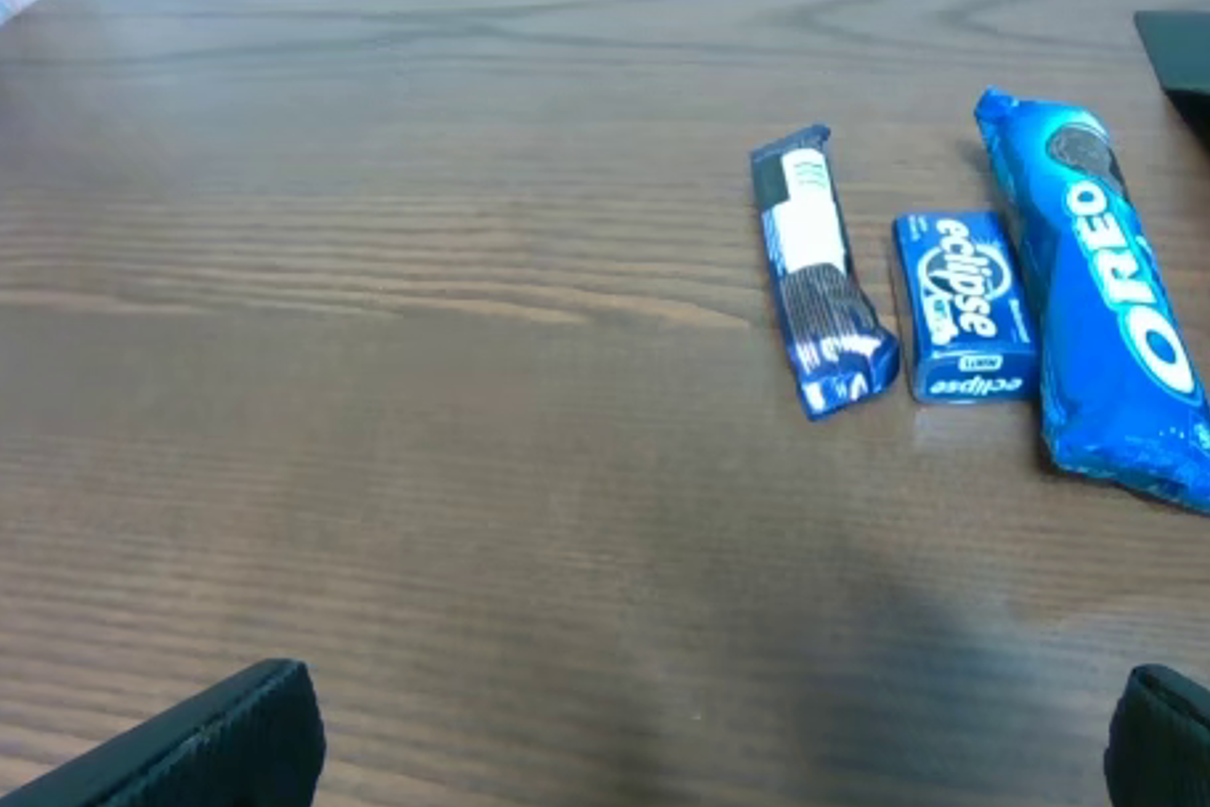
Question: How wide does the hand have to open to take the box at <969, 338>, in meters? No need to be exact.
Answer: 0.04 m.

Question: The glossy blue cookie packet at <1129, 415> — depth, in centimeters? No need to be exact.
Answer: 23 cm.

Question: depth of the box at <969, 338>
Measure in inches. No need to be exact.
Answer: 11 in.

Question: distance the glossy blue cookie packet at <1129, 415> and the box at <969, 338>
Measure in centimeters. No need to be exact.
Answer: 6 cm.

